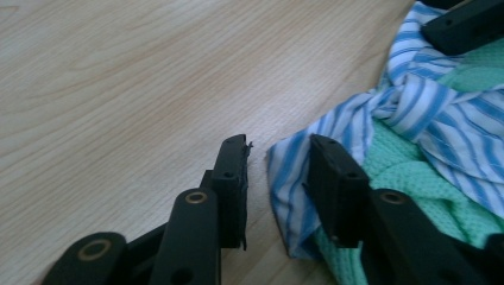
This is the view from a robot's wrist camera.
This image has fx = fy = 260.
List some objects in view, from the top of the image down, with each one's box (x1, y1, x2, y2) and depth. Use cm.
- blue striped cloth: [267, 2, 504, 258], 10.0 cm
- green cloth: [439, 39, 504, 91], 11.3 cm
- green cloth: [313, 121, 504, 285], 10.6 cm

